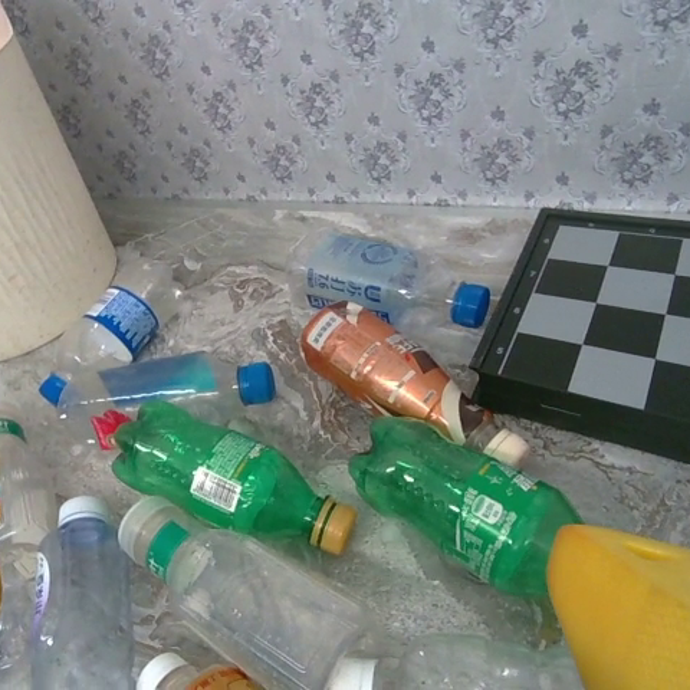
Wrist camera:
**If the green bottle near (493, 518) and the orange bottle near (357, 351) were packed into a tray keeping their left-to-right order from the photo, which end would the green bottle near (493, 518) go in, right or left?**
right

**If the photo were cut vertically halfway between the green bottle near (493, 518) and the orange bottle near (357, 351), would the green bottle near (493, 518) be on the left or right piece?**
right

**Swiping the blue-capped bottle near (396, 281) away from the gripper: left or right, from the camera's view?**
right

